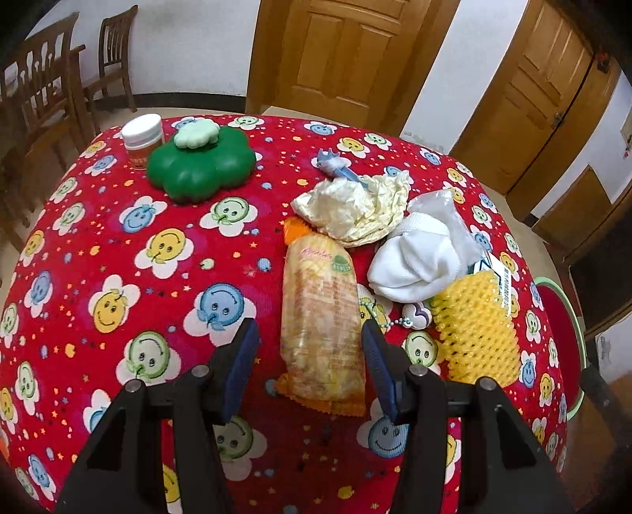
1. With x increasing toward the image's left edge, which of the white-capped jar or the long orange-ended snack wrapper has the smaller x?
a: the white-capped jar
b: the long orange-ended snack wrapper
b: the long orange-ended snack wrapper
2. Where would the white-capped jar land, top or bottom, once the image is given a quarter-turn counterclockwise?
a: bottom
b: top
a: bottom
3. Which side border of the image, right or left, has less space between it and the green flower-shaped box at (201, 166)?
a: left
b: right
a: left
